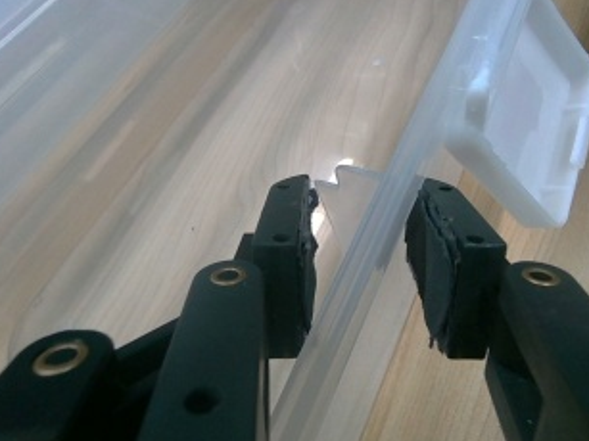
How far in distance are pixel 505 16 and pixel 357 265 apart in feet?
0.229

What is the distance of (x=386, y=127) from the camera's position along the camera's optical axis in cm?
21.9

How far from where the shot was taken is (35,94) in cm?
31.5

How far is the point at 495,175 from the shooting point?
94 mm

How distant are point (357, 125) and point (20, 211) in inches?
7.94

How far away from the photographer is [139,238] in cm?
22.3

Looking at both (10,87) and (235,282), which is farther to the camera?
(10,87)

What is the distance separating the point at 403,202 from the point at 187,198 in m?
0.157

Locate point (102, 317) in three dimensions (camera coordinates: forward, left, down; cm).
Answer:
(20.5, 9.0, 4.6)

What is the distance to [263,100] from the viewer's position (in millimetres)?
254

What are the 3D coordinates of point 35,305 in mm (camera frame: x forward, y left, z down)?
(219, 128, 43)

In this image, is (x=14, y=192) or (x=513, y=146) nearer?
(x=513, y=146)

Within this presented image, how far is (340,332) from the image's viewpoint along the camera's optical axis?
0.086 meters

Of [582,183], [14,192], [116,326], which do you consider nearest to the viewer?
[582,183]

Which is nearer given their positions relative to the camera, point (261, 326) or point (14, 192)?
point (261, 326)

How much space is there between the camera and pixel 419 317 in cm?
16.4

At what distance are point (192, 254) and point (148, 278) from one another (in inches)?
0.95

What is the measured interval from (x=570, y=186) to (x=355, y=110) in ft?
0.433

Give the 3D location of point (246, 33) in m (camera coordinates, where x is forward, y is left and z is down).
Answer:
(0.295, 0.033, -0.131)

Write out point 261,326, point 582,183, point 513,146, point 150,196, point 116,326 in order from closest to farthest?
point 261,326
point 513,146
point 582,183
point 116,326
point 150,196

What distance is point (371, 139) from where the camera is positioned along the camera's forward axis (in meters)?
0.217

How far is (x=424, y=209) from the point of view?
0.094 m

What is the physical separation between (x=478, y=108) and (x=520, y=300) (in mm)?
41
